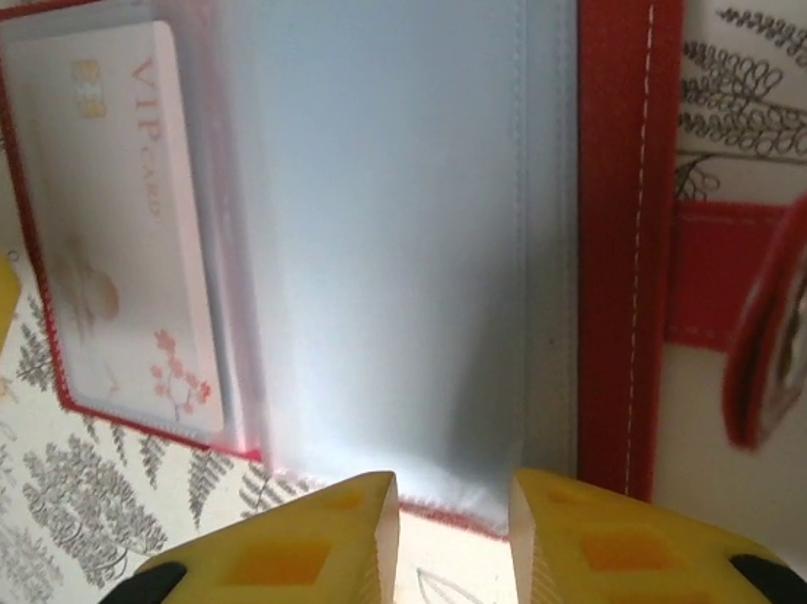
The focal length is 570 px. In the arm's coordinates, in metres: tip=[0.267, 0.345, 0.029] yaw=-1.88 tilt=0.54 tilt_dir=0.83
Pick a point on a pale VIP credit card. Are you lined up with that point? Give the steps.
Pale VIP credit card: pixel (95, 96)
Spot straight below the gripper: (488, 456)
Error right in the image ≈ -0.084 m
Error up in the image ≈ 0.068 m
Image right, in the arm's axes = (cos(yaw), sin(yaw)) = (cos(-1.88), sin(-1.88)) = (-0.304, -0.953)
Image up, in the arm's axes = (-sin(yaw), cos(yaw)) = (0.953, -0.304)
Move = error right · image right + error up · image up = -0.084 · (-0.304, -0.953) + 0.068 · (0.953, -0.304) = (0.090, 0.059) m
Target = tip + move = (0.267, 0.345) + (0.090, 0.059) = (0.357, 0.404) m
Distance to move = √(0.090² + 0.059²) = 0.108 m
Lined up (within 0.02 m)? 0.108 ≥ 0.02, so no
